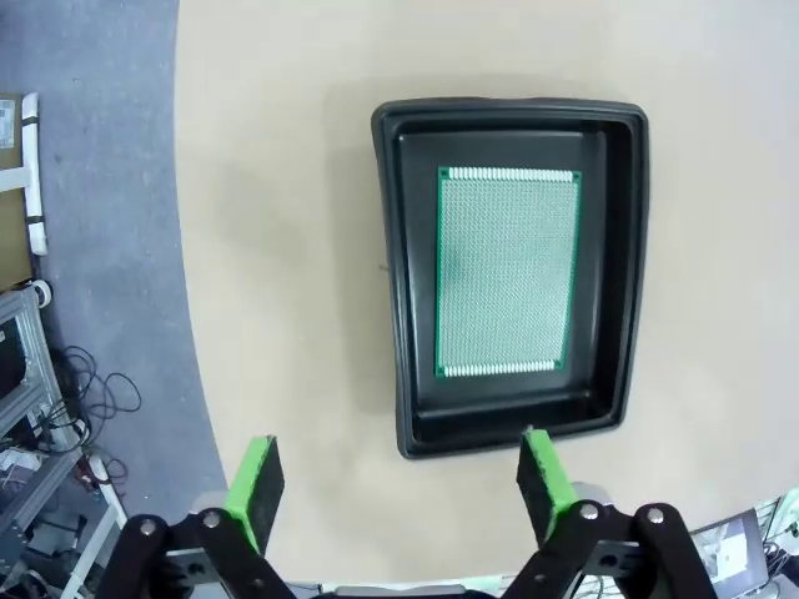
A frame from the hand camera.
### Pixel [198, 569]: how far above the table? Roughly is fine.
166 millimeters

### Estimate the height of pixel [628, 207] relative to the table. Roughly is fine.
25 millimeters

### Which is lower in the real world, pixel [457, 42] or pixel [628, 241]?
pixel [457, 42]

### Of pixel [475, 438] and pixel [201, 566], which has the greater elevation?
pixel [201, 566]

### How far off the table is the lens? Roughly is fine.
233 millimeters

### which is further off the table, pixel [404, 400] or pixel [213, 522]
pixel [213, 522]

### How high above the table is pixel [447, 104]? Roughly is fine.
34 millimeters

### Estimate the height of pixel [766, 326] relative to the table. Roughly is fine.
0 millimeters

